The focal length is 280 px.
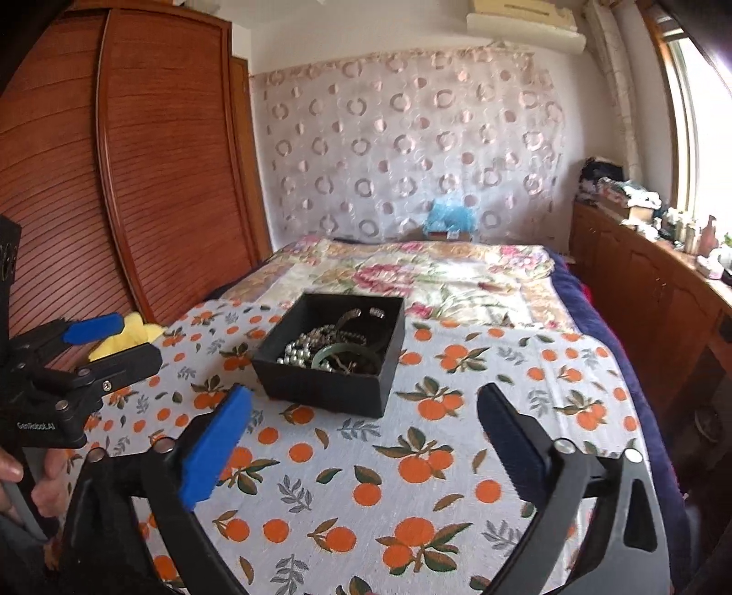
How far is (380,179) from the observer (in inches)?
75.43

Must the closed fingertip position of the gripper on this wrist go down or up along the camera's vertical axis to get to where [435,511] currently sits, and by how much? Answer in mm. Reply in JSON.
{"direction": "down", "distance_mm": 111}

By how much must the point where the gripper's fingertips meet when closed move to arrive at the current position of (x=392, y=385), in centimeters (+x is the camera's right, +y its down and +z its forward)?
(2.7, 4.1, 14.8)

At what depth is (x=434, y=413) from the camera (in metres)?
0.242

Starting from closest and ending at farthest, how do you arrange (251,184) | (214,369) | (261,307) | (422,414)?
(422,414) → (214,369) → (261,307) → (251,184)

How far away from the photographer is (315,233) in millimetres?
2266

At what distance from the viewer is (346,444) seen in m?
0.225

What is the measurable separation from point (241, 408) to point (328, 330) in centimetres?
25.8

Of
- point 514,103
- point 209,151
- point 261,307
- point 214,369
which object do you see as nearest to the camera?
point 214,369

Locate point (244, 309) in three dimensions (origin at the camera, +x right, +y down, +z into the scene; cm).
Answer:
(-20.2, 0.2, 44.4)

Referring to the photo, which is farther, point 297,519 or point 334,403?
point 334,403

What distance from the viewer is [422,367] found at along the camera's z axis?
29.5 centimetres

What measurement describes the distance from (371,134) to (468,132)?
2.259ft

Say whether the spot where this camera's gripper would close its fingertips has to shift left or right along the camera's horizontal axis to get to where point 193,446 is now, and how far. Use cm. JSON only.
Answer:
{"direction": "left", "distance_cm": 5.3}

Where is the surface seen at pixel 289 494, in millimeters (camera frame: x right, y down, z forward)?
(-60, 148, 183)

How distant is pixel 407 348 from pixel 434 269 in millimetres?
924

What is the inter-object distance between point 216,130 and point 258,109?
1.181 meters

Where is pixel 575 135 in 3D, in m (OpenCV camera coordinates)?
(1.520, -1.248, 1.301)

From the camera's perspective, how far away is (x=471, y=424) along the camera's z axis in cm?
22.4

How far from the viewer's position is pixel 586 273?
1.470 metres

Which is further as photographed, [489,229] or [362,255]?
[489,229]

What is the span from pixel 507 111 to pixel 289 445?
84.89 inches

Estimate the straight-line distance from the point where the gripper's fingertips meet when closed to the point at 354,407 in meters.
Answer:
0.125

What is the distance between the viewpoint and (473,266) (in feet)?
3.879

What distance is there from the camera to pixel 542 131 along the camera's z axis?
1.381 metres

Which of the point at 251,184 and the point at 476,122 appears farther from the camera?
the point at 251,184

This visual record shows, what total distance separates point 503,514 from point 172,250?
1171 millimetres
